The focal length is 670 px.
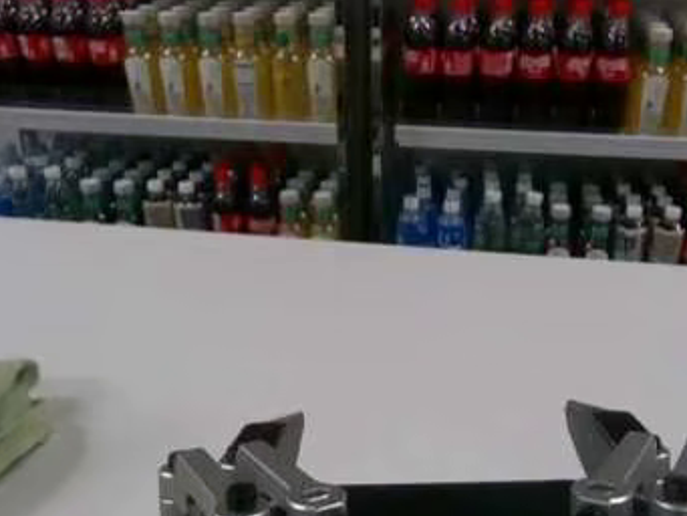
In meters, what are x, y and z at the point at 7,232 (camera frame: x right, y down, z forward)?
(-0.310, -0.023, 0.662)

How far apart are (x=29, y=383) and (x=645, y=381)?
392 millimetres

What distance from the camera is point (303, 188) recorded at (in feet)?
4.75

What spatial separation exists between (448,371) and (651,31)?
986 millimetres

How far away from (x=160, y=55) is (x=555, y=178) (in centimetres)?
85.4

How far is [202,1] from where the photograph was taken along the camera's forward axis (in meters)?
1.56

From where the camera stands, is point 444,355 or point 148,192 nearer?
point 444,355

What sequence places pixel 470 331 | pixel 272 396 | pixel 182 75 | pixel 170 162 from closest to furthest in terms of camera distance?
1. pixel 272 396
2. pixel 470 331
3. pixel 182 75
4. pixel 170 162

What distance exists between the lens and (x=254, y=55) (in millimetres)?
1318

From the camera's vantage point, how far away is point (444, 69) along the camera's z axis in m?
1.25

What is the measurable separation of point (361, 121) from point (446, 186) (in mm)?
319

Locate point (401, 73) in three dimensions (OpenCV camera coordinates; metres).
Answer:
(0.115, -0.351, 1.284)

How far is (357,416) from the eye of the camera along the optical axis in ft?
1.33

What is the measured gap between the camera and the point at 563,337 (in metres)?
0.47

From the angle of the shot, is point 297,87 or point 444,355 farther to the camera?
point 297,87

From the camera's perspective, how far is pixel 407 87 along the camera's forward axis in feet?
4.20

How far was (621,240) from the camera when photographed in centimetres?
125.6

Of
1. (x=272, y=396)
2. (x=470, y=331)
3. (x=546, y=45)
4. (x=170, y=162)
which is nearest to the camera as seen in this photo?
(x=272, y=396)

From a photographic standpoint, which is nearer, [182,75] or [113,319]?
[113,319]

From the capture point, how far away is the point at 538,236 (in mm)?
1300

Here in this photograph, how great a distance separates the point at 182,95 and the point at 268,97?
172 mm

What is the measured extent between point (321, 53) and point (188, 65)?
0.27 m

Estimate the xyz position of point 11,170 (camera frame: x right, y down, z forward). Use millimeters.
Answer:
(-693, -183, 1502)
